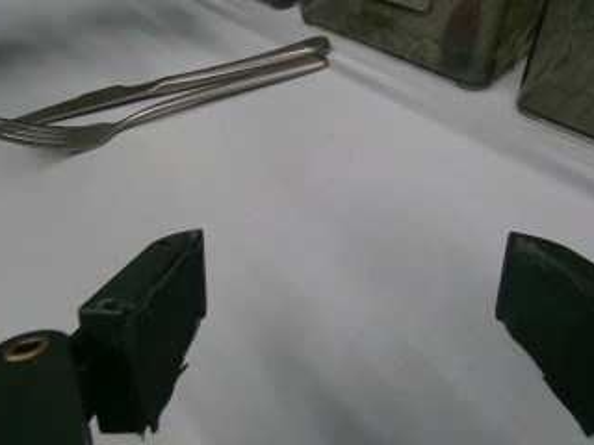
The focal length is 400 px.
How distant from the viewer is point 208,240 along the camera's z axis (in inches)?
6.79

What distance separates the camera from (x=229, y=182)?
194mm

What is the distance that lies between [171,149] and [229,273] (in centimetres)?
9.1

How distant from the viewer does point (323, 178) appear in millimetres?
185

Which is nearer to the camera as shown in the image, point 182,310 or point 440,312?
point 182,310

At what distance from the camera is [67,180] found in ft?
0.702

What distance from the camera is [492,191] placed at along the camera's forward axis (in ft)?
0.539

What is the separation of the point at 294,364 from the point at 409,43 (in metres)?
0.184

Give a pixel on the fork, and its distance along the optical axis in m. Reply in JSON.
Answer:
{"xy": [93, 130], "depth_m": 0.236}

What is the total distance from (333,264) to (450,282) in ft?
0.141

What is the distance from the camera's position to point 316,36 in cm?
27.3

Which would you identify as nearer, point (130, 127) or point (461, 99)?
point (461, 99)

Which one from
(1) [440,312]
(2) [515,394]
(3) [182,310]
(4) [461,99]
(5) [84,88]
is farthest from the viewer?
(5) [84,88]

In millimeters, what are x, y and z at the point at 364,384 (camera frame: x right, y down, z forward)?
(21, 50, 124)

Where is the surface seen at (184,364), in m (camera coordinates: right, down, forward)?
(-0.038, 0.048, 0.138)

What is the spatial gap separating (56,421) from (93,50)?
332 millimetres

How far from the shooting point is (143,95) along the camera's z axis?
251mm

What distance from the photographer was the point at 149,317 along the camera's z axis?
6.8 centimetres
